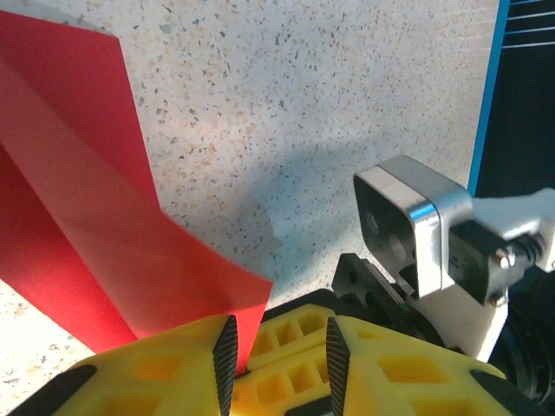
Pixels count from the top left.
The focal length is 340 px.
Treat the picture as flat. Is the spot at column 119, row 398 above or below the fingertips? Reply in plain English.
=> The spot at column 119, row 398 appears below the fingertips in the picture.
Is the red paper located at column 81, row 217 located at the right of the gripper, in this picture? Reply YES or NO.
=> NO
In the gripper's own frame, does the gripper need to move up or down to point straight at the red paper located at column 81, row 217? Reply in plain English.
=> To aim directly at the red paper located at column 81, row 217, the end effector must shift, in its own frame, up.
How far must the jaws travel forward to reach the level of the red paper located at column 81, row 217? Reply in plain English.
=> Counting only the direction the gripper points, the red paper located at column 81, row 217 is ahead of the jaw tips by 0.027 m.
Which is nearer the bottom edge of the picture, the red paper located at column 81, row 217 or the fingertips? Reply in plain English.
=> The fingertips are nearer the bottom of the picture than the red paper located at column 81, row 217.
